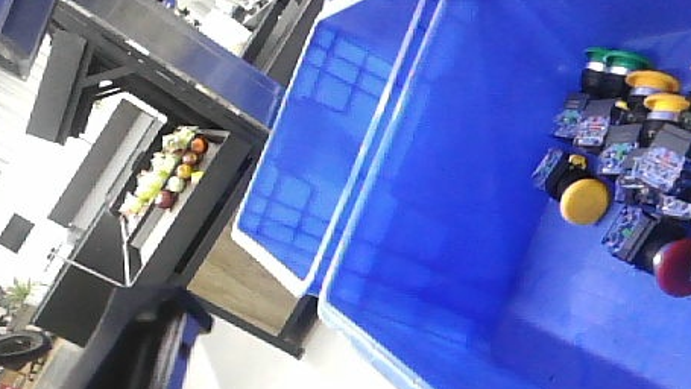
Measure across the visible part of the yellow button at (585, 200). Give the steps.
Physical size ≈ 3.5 cm
Edges: (585, 178), (585, 224)
Apparent size = 224 - 178 = 46 px
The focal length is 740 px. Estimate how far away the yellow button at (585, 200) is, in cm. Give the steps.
Distance = focal length * physical size / apparent size = 740 * 3.5 / 46 = 56.3 cm
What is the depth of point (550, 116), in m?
0.639
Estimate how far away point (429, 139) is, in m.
0.599
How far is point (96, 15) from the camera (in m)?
0.923
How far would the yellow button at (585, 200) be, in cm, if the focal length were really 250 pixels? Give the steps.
Distance = focal length * physical size / apparent size = 250 * 3.5 / 46 = 19.0 cm
